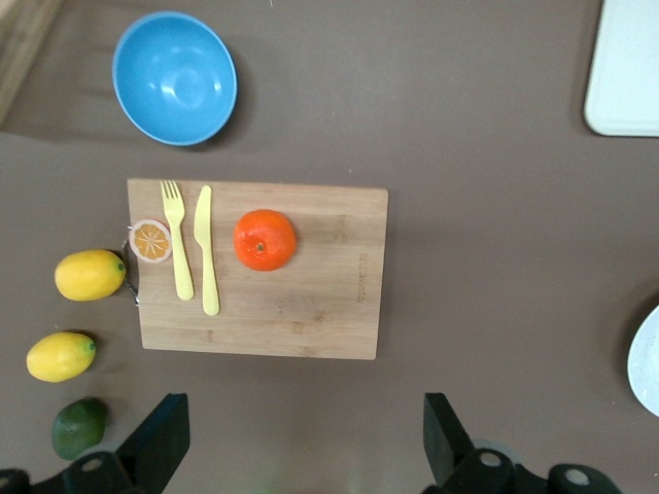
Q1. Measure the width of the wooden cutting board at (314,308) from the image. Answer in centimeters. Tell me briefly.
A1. For the wooden cutting board at (314,308), the width is 32.4 cm.

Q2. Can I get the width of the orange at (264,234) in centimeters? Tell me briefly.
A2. Edge to edge, the orange at (264,234) spans 7.3 cm.

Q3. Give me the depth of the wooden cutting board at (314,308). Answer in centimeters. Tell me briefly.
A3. The wooden cutting board at (314,308) is at a depth of 54.7 cm.

